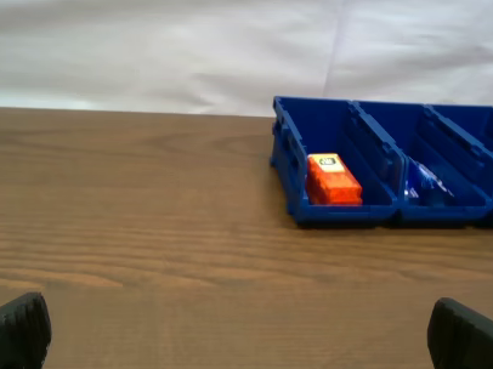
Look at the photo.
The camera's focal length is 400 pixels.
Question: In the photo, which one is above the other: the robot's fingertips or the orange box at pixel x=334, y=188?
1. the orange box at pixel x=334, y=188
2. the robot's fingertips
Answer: 1

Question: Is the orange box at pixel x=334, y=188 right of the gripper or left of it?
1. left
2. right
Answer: 2

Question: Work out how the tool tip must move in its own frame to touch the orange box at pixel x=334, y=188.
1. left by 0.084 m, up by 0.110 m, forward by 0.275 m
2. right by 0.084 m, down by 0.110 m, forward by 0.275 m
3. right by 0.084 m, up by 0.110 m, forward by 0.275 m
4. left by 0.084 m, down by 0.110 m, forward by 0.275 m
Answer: 2

